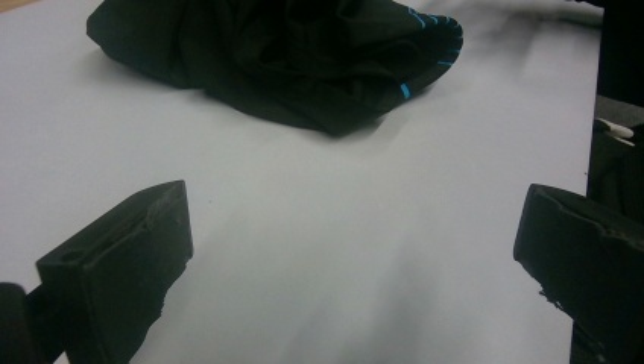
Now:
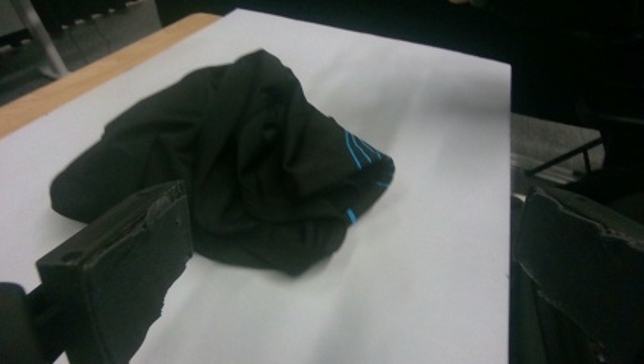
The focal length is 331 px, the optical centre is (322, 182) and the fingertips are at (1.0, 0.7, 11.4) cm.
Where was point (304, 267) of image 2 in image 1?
[346, 130]
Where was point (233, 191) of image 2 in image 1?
[276, 39]
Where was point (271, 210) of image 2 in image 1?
[316, 64]
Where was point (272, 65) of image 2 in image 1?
out of view
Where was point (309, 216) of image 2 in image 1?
[358, 72]
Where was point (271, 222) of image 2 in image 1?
[315, 77]
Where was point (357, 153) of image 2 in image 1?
[422, 15]
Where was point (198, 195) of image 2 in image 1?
[237, 35]
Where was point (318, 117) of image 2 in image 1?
out of view
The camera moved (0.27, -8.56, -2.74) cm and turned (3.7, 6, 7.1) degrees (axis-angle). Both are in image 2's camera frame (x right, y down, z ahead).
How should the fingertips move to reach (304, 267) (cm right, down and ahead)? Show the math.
Same point in image 1: (346, 130)
Lens distortion: small
With the camera's turn undone = (346, 130) rotated by (-3.7, -6, -7.1) degrees = (306, 151)
Parallax in y = 151 - 267 = -116 px
Pixels from centre = 151 - 182 = -31 px
Depth = (focal length * move down - pixels from centre * move ahead) / parallax = (331 * (-8.56) - (-31) * (-2.74)) / (-116) = (-2833.36 - 84.94) / (-116) = -2918.3 / (-116) = 25.2 cm
Right of the camera = (x - centre x) * depth / focal length = (304 - 322) * 25.2 / 331 = -1.4 cm
Down from the camera = (y - centre y) * depth / focal length = (267 - 182) * 25.2 / 331 = 6.5 cm
From the fingertips = (right, down, depth) - fingertips = (-1.4, 6.5, 25.2) - (1.0, 0.7, 11.4) = (-2.4, 5.8, 13.8) cm
Between the fingers? no
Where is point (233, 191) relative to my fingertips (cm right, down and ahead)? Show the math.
Same point in image 1: (276, 39)
Lens distortion: small
With the camera's turn undone = (276, 39) rotated by (-3.7, -6, -7.1) degrees = (226, 70)
Parallax in y = 70 - 191 = -121 px
Pixels from centre = 70 - 182 = -112 px
Depth = (focal length * move down - pixels from centre * move ahead) / parallax = (331 * (-8.56) - (-112) * (-2.74)) / (-121) = (-2833.36 - 306.88) / (-121) = -3140.24 / (-121) = 26.0 cm
Right of the camera = (x - centre x) * depth / focal length = (233 - 322) * 26.0 / 331 = -7.0 cm
Down from the camera = (y - centre y) * depth / focal length = (191 - 182) * 26.0 / 331 = 0.7 cm
From the fingertips = (right, down, depth) - fingertips = (-7.0, 0.7, 26.0) - (1.0, 0.7, 11.4) = (-8.0, 0.0, 14.6) cm
Between the fingers? no
